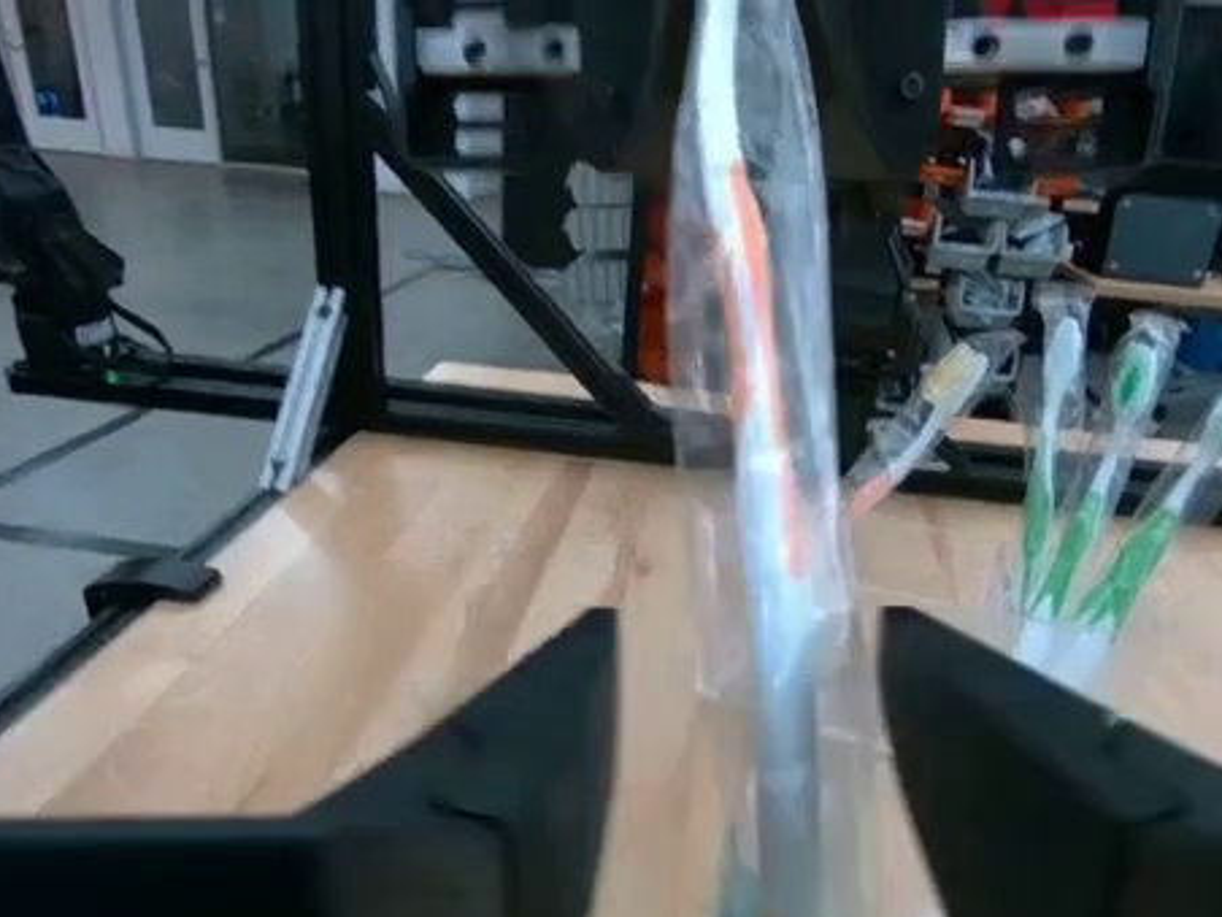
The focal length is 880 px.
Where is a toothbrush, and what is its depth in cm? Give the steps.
Pixel: (1136, 380)
Opposite edges: (1047, 618), (1151, 342)
Span in the image = sqrt((1151 - 1047)^2 + (618 - 342)^2) = 295 px
True span ≈ 11.9 cm
Depth = focal length * true span / span in the image = 880 * 11.9 / 295 = 35.5 cm
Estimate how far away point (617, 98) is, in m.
0.181
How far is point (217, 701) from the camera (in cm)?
37.0
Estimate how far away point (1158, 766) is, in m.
0.065
